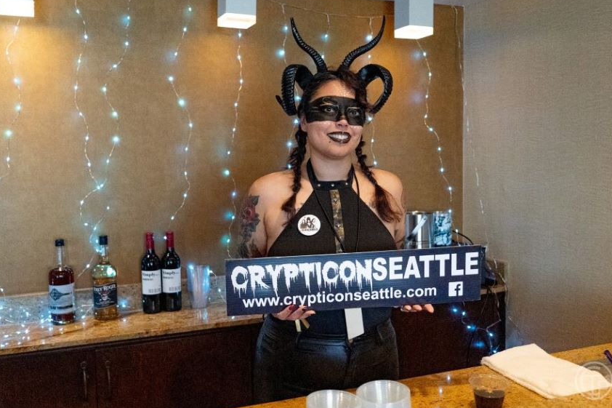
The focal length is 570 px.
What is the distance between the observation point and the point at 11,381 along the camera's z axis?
79.5 inches

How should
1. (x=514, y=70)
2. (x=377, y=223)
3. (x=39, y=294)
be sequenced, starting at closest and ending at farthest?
(x=377, y=223) → (x=39, y=294) → (x=514, y=70)

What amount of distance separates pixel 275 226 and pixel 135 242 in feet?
2.99

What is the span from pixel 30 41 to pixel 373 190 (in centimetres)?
155

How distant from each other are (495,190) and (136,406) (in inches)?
78.8

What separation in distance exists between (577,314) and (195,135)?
187 cm

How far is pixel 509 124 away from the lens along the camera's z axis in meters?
2.87

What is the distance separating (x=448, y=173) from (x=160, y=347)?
1803 mm

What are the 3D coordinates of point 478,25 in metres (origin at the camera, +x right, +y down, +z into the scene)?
(0.90, -0.94, 3.03)

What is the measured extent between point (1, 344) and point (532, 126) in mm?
2437

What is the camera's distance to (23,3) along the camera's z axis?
2.06 m

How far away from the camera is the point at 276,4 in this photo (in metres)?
2.72

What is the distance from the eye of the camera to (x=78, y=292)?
2.45 metres

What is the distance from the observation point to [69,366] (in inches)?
82.5

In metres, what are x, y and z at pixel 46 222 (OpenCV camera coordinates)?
(-1.11, 0.08, 2.39)

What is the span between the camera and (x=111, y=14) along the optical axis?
2434 mm

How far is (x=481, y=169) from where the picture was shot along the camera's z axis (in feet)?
10.1

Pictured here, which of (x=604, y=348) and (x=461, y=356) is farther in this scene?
(x=461, y=356)

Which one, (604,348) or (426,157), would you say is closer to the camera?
(604,348)

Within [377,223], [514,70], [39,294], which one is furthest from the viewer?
[514,70]

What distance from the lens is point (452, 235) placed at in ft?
9.98

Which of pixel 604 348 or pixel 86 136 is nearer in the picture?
pixel 604 348

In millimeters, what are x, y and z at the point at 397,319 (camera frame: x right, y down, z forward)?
(425, 536, 2682)
